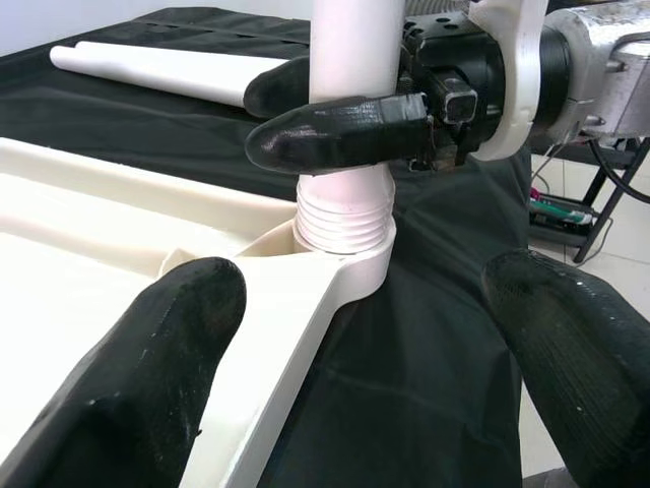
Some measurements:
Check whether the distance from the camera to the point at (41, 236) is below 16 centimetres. no
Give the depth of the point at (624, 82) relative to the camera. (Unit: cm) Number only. 16.3
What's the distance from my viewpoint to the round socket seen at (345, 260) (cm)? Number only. 21.5
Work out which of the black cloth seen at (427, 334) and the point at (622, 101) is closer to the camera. point at (622, 101)
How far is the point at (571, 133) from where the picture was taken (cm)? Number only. 17.7
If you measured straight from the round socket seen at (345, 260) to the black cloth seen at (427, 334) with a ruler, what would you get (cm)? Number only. 5.6
